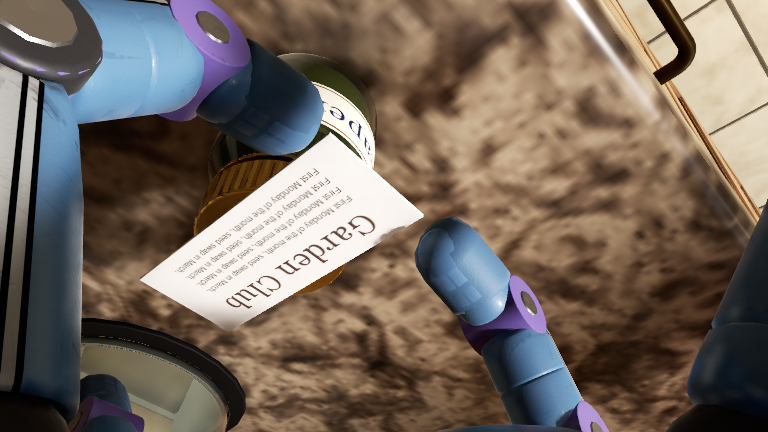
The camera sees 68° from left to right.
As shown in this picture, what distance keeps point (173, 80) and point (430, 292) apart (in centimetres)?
23.7

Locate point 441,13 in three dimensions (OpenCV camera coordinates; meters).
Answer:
(0.021, -0.075, 0.210)

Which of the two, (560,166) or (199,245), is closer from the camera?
(199,245)

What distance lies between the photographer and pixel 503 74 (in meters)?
0.23

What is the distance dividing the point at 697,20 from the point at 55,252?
131.3cm

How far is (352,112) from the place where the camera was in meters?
0.21

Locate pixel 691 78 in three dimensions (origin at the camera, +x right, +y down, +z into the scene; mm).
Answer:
(661, -295, 1214)

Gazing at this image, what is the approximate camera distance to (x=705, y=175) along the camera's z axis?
0.26 meters

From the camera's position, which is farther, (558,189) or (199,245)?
(558,189)

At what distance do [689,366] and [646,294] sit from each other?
8.5cm

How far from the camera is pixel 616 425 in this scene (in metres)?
0.42

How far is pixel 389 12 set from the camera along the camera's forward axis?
0.21 metres

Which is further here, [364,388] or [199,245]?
[364,388]

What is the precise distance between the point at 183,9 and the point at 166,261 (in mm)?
103

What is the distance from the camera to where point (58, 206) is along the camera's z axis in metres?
0.07

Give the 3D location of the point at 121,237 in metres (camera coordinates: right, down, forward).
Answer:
(-0.142, 0.012, 0.306)

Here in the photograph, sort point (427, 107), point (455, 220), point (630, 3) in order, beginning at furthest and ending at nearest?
point (630, 3), point (427, 107), point (455, 220)

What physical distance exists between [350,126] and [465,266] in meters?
0.07

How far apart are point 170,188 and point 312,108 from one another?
170 mm

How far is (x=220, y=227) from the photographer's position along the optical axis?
0.18 m

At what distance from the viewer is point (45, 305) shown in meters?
0.06

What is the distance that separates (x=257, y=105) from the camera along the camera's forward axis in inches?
4.91

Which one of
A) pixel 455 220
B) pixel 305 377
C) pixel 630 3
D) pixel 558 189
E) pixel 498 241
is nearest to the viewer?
pixel 455 220
